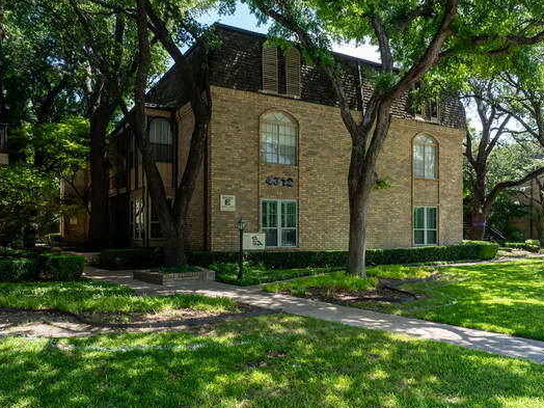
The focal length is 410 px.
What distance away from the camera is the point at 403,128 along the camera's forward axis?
2022 cm

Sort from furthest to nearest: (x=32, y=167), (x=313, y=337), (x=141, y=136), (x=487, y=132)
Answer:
(x=487, y=132) > (x=32, y=167) > (x=141, y=136) > (x=313, y=337)

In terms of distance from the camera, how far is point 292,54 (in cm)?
1734

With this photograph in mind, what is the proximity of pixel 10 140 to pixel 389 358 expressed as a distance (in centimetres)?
2245

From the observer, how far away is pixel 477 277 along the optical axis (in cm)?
1397

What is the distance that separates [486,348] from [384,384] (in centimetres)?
240

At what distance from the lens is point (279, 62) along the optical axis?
679 inches

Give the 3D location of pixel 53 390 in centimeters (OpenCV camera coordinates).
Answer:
(-214, 183, 418)

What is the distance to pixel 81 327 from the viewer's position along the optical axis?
6834 millimetres

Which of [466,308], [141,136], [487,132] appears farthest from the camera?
[487,132]

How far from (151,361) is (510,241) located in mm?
35987

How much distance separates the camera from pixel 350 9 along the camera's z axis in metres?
12.0

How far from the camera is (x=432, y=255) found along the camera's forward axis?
19.8 m

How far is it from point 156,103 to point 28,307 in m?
15.7

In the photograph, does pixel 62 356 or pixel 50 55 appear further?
pixel 50 55

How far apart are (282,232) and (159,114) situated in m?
7.26

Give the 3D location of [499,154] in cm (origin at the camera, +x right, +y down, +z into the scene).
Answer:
(1796, -393, 3151)

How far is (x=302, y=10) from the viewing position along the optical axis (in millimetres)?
13011

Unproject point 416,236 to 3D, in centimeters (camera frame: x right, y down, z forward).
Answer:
(744, 165, 2076)

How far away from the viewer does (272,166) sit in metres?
16.9

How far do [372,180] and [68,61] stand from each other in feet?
59.0

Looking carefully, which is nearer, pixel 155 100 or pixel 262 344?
pixel 262 344
